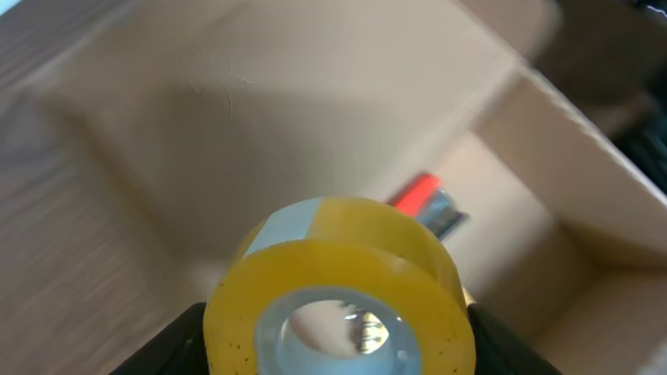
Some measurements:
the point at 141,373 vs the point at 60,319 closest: The point at 141,373.
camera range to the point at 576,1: 323 millimeters.
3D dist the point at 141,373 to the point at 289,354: 36 millimeters.
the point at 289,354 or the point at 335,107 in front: The point at 289,354.
